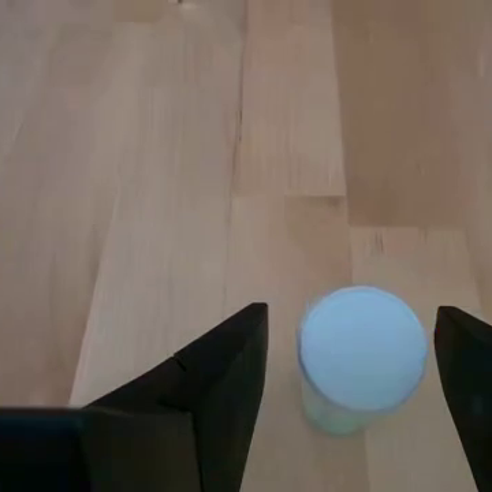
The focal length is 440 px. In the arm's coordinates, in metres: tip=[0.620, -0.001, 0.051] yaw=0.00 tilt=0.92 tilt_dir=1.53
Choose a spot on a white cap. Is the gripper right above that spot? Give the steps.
White cap: at (361, 353)
Where the gripper would land: (353, 327)
Offset right in the picture ≈ -0.001 m
Offset up in the picture ≈ -0.013 m
Picture right, in the arm's axes = (cos(yaw), sin(yaw)) = (cos(0.00), sin(0.00)) = (1.000, 0.000)
Picture up, in the arm's axes = (-sin(yaw), cos(yaw)) = (0.000, 1.000)
Move = offset right * picture right + offset up * picture up = -0.001 * (1.000, 0.000) + (-0.013) * (0.000, 1.000) = (-0.001, -0.013) m
Goal = tip + move = (0.620, -0.001) + (-0.001, -0.013) = (0.619, -0.014) m
Distance to move = sqrt((-0.001)^2 + (-0.013)^2) = 0.013 m
Lined up (within 0.02 m)? 0.013 < 0.02, so yes
